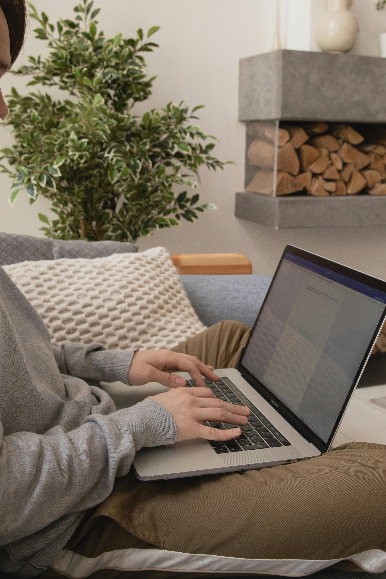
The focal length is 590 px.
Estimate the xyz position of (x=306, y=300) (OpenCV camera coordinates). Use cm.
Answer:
(21, 2, 109)

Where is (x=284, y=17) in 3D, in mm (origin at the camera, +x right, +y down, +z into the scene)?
(433, -1289, 2863)

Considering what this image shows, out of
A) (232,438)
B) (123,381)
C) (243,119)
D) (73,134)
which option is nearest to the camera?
(232,438)

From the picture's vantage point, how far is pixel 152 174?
2317 mm

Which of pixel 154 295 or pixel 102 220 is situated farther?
pixel 102 220

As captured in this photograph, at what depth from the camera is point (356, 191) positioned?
2839 millimetres

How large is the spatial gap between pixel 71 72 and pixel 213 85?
84cm

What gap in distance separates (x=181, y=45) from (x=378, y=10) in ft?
3.11

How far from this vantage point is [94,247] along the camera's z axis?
168 centimetres

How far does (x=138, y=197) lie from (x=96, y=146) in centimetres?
27

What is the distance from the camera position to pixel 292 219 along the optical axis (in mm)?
2656

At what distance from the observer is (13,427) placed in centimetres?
84

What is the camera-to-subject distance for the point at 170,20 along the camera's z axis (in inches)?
108

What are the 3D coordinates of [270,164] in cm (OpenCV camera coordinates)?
(35, -56, 269)

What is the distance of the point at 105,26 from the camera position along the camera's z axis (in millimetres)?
2654

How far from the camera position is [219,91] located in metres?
2.90

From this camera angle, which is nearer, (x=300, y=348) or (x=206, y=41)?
(x=300, y=348)

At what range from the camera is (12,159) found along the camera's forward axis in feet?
7.76

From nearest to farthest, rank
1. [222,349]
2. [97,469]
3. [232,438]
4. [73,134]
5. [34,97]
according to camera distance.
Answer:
[97,469], [232,438], [222,349], [73,134], [34,97]

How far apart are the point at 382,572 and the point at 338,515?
128 mm

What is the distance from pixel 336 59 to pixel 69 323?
1.86m

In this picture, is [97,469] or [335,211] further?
[335,211]

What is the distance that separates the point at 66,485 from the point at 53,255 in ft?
3.20
